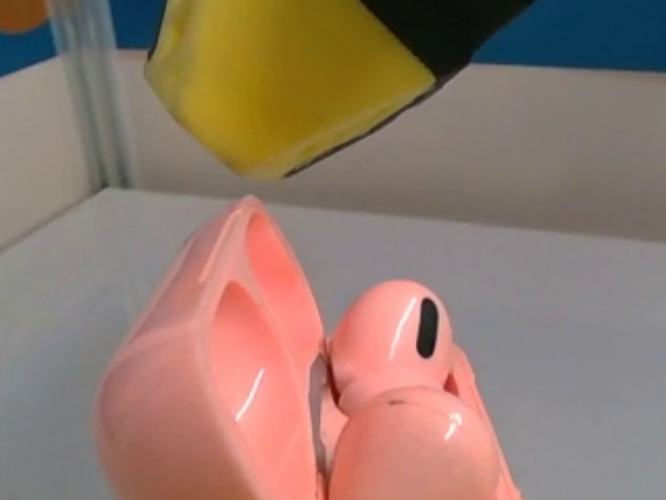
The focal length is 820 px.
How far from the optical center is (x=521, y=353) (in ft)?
1.741

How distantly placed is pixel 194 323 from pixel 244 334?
1.1 centimetres

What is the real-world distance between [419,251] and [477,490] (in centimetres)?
61.6

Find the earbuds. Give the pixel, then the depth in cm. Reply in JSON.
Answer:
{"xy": [402, 457], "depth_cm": 6.6}

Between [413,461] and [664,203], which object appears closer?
[413,461]

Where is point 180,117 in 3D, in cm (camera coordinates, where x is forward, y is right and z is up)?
(13.5, -2.4, 2.1)

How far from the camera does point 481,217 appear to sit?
0.778 meters

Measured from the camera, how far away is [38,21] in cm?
80.8

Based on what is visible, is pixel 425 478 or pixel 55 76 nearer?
pixel 425 478

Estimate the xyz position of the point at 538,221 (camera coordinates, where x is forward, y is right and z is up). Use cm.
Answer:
(75.8, 19.3, 2.6)

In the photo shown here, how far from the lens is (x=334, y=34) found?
0.160 meters

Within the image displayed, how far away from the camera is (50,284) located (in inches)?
26.46

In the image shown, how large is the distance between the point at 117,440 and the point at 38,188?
0.807m

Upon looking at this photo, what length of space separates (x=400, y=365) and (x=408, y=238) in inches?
24.52

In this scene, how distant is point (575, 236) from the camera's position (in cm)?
68.3

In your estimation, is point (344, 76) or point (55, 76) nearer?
point (344, 76)

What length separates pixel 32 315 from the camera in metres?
0.628

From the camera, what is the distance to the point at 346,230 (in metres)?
0.723
